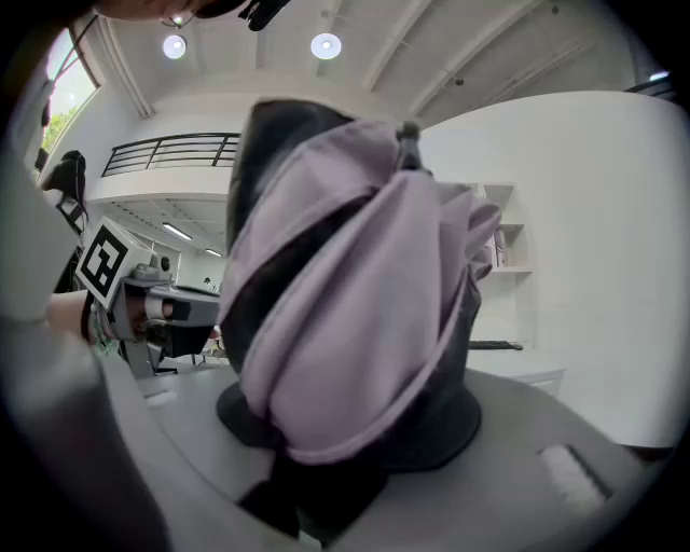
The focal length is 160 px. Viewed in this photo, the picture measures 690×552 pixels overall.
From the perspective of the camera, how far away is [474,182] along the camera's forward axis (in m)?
0.886

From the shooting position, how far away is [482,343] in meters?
0.862
